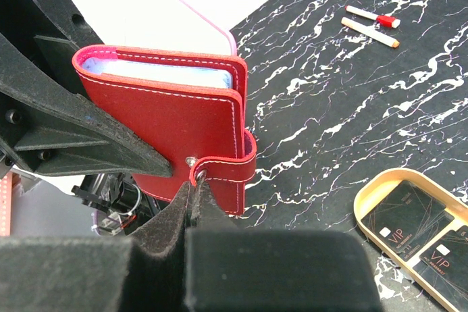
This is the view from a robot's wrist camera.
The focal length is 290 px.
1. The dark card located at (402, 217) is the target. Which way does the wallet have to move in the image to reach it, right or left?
Right.
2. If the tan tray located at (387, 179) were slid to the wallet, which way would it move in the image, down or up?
Up.
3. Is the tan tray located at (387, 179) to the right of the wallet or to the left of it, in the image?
Right.
